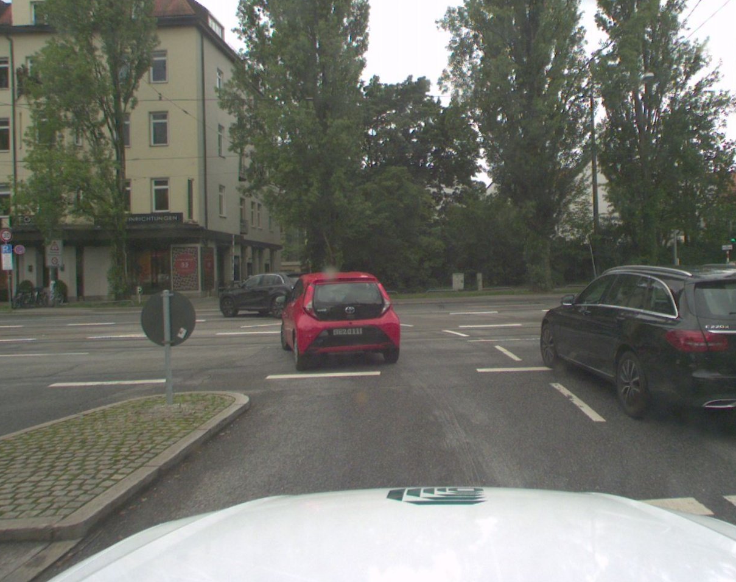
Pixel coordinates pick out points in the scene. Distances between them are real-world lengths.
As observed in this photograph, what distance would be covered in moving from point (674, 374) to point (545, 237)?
27159 mm

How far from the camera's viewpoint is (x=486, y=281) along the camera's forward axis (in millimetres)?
39071

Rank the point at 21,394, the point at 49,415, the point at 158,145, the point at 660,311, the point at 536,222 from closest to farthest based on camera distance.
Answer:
the point at 660,311 < the point at 49,415 < the point at 21,394 < the point at 536,222 < the point at 158,145

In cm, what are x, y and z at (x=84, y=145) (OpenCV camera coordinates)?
(-1805, -933, 3996)

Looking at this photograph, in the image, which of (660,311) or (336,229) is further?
(336,229)

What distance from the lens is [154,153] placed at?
39.7 m

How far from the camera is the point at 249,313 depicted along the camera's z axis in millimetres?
22483

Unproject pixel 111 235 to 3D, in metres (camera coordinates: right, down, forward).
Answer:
(-13.88, -3.09, 34.08)

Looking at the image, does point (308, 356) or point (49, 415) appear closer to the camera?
point (49, 415)

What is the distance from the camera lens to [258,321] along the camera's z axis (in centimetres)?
1899

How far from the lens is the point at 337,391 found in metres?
7.56

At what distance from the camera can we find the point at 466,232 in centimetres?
3782

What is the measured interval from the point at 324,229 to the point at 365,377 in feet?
78.5

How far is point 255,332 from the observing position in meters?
15.0

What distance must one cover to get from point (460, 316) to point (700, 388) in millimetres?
13426

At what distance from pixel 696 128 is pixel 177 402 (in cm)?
3545

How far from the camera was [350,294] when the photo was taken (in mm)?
8927

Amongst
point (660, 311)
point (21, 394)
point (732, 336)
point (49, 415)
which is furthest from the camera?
point (21, 394)

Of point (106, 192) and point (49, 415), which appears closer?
point (49, 415)

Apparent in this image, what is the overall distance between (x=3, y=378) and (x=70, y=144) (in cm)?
3422

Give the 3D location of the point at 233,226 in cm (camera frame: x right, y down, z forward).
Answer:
(-985, -489, 4557)

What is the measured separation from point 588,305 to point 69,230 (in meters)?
38.0

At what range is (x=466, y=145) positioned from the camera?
162ft
